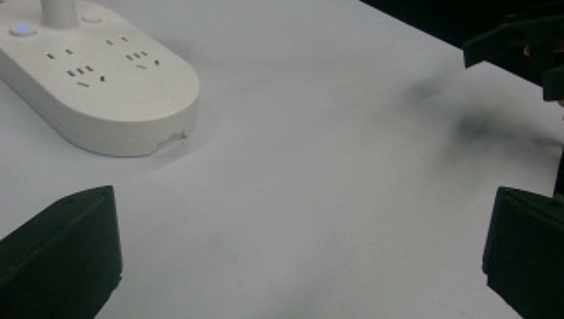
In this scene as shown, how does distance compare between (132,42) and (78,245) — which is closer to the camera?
(78,245)

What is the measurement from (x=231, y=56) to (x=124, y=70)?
5.45 inches

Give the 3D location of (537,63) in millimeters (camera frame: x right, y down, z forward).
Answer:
(224, -84, 341)

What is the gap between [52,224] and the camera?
6.6cm

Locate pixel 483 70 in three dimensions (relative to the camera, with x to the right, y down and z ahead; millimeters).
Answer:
(272, -121, 523)

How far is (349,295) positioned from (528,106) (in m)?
0.397

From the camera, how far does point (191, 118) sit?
0.260 meters

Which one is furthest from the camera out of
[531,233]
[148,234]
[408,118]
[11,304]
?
[408,118]

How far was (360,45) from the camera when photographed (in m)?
0.478

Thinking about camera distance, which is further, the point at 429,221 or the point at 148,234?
the point at 429,221

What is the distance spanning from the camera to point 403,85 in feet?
1.395

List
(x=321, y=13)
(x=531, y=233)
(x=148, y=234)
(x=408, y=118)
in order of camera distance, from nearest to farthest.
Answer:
(x=531, y=233)
(x=148, y=234)
(x=408, y=118)
(x=321, y=13)

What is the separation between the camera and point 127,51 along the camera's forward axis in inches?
10.83

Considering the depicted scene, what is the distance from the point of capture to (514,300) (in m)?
0.078

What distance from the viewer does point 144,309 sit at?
174 mm

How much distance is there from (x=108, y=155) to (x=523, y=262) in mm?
224

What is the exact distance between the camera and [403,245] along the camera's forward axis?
0.250 m

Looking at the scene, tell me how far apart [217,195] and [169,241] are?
4.6 centimetres

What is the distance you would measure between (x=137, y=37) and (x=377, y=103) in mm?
229

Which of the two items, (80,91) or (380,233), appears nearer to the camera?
(80,91)

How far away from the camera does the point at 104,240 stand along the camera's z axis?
0.250 ft

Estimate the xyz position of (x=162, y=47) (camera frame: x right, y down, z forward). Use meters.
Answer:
(-0.093, -0.087, 0.292)
